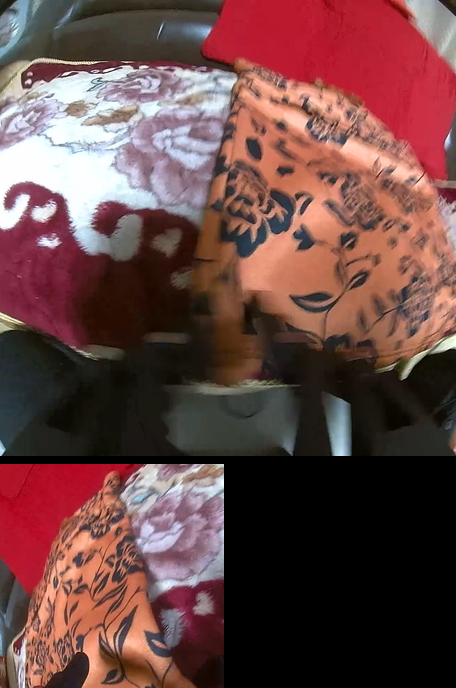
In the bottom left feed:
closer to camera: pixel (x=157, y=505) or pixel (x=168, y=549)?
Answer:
Pixel (x=168, y=549)
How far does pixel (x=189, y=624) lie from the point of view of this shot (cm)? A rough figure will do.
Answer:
10 centimeters
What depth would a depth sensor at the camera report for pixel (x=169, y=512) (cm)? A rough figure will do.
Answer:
16 centimeters
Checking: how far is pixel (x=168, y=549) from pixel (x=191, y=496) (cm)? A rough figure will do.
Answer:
6 centimeters
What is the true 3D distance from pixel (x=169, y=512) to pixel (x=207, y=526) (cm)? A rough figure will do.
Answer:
5 centimeters
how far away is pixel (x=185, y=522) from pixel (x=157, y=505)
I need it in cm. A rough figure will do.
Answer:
6 centimeters
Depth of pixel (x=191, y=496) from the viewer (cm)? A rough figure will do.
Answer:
14 centimeters
